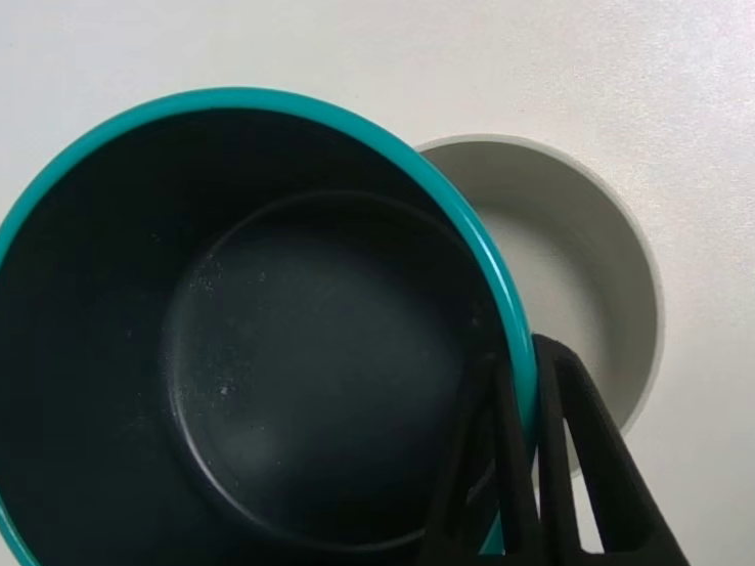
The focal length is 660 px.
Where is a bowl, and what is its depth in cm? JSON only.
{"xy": [590, 266], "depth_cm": 24.7}
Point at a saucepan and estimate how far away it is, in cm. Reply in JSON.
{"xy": [243, 380], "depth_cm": 18.0}
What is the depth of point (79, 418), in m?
0.16
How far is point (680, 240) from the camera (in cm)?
24.2
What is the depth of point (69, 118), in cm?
28.7
